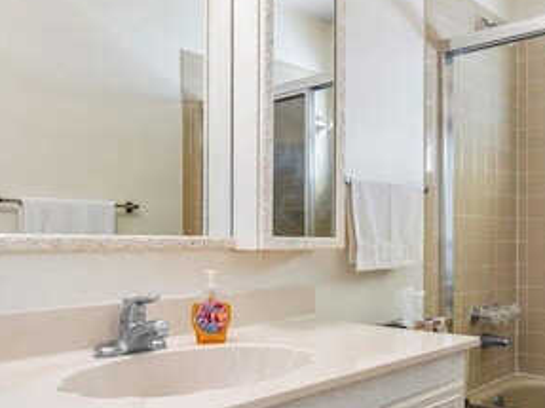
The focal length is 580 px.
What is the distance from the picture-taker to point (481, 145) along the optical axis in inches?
106

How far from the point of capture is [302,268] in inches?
70.4

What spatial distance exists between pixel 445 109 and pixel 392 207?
2.43 ft

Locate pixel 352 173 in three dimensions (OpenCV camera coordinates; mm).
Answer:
(276, -100, 1933)

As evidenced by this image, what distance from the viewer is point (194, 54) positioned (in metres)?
1.59

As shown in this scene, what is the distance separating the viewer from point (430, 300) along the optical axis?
2316 millimetres

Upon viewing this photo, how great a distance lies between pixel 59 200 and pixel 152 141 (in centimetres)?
28

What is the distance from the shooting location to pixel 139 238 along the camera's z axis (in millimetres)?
1426

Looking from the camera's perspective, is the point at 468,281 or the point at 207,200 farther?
the point at 468,281

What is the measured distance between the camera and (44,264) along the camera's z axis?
130 cm

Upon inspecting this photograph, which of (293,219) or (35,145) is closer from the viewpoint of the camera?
(35,145)

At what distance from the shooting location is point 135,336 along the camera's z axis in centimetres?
132

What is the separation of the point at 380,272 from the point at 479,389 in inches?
35.6

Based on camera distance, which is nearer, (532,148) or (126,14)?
(126,14)

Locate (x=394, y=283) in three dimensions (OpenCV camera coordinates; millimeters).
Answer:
(459, 299, 2095)

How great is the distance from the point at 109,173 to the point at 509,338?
2.16 meters

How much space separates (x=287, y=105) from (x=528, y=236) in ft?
5.97

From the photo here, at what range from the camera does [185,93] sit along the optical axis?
157 cm

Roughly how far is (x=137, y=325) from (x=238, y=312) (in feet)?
1.09

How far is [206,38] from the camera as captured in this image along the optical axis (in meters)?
1.61

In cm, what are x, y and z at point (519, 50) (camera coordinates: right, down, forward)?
(130, -81, 289)

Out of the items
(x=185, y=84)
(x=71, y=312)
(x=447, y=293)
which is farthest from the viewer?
(x=447, y=293)

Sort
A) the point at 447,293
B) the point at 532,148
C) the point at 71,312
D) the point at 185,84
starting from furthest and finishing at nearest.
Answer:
the point at 532,148 > the point at 447,293 > the point at 185,84 > the point at 71,312
